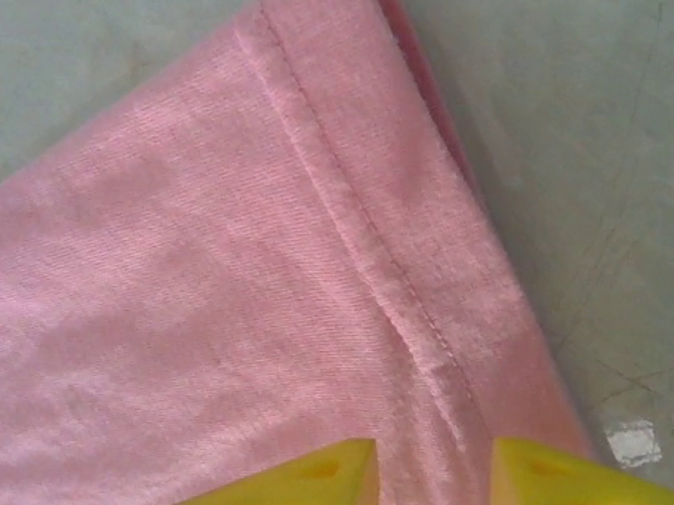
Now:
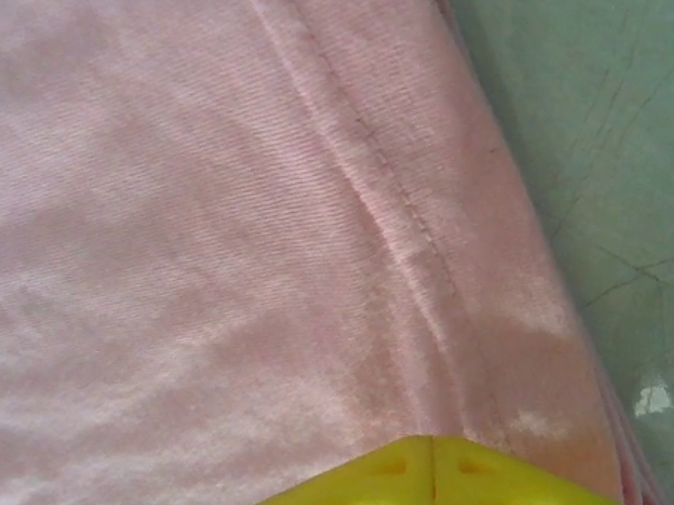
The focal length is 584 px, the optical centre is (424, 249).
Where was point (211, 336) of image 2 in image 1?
[247, 433]
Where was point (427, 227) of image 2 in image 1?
[449, 346]
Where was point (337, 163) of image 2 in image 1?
[371, 294]
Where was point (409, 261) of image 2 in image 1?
[432, 373]
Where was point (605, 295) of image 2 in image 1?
[603, 401]
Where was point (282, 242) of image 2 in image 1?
[318, 354]
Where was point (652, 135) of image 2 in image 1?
[641, 270]
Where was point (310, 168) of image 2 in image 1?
[347, 296]
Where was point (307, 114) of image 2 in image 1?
[347, 254]
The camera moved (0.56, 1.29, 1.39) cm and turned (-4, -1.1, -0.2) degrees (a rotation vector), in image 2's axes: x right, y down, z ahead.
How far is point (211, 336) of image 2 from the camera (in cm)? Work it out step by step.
In image 1: (247, 433)
Lens distortion: small
With the camera's turn undone = (247, 433) rotated by (4, 1.1, 0.2) degrees = (262, 388)
Parallax in y = 388 - 336 = 52 px
Pixels from centre = 388 - 249 = 139 px
Depth = (focal length * move down - pixels from centre * move ahead) / parallax = (584 * 1.29 - 139 * 1.39) / 52 = (753.36 - 193.21) / 52 = 560.15 / 52 = 10.8 cm
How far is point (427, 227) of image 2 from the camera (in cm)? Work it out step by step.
In image 1: (449, 346)
Lens distortion: small
With the camera's turn undone = (449, 346) rotated by (4, 1.1, 0.2) degrees = (460, 305)
Parallax in y = 305 - 227 = 78 px
Pixels from centre = 305 - 249 = 56 px
Depth = (focal length * move down - pixels from centre * move ahead) / parallax = (584 * 1.29 - 56 * 1.39) / 78 = (753.36 - 77.84) / 78 = 675.52 / 78 = 8.7 cm
